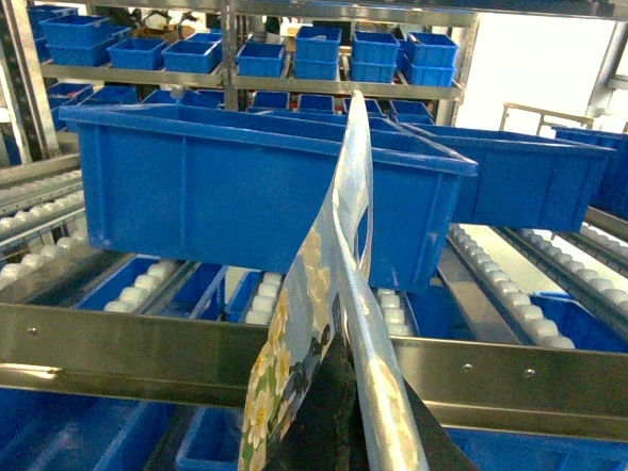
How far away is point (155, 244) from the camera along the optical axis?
540mm

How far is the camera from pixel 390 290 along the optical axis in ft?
1.804

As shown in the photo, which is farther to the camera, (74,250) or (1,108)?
(1,108)

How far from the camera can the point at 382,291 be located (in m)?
0.550

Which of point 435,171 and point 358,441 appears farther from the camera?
point 435,171

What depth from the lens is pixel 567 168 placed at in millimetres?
776

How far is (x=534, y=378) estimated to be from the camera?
0.405m

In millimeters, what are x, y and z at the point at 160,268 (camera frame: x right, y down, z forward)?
(-212, 45, 588)

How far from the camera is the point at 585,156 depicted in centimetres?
77.0

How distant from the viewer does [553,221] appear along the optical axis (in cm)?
80.4

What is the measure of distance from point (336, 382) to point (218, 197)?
0.459 m

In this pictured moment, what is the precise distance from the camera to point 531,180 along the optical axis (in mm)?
777

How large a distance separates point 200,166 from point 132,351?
0.710 feet

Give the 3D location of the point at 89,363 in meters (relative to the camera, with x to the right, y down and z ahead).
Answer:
(-0.226, 0.129, 0.423)

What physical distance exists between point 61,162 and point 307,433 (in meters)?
1.291

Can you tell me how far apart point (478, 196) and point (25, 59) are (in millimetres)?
1082
